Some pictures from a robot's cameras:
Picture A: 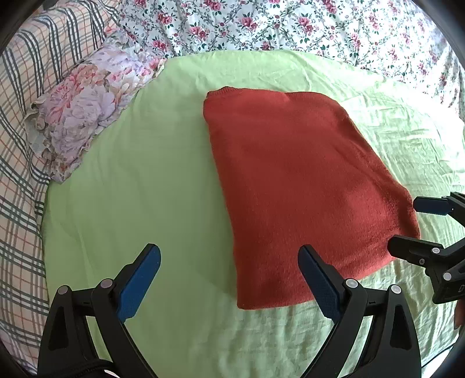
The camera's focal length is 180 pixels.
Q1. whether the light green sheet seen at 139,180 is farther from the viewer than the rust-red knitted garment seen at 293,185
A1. Yes.

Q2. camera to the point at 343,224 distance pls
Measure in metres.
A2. 0.156 m.

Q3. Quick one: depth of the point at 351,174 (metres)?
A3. 0.181 m.

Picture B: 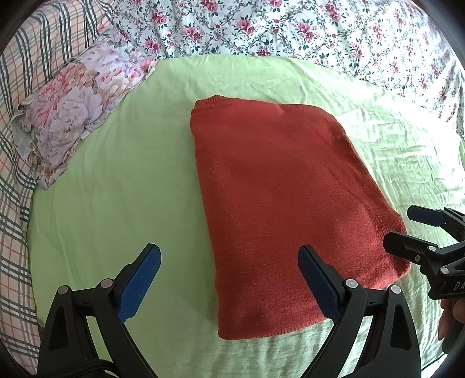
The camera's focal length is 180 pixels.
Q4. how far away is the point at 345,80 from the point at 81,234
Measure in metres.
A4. 0.641 m.

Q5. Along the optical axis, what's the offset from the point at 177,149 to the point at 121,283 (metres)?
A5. -0.206 m.

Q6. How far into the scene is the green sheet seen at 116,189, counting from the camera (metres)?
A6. 0.244 m.

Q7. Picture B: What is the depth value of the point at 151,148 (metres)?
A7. 0.277 m.

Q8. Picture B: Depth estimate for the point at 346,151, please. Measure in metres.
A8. 0.209 m.

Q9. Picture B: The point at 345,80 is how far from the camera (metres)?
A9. 0.311 m.

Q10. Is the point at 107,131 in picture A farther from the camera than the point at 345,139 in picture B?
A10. Yes.

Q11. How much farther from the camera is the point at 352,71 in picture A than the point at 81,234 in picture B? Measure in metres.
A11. 0.094 m.

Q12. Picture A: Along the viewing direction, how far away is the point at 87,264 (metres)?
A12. 0.197 m.

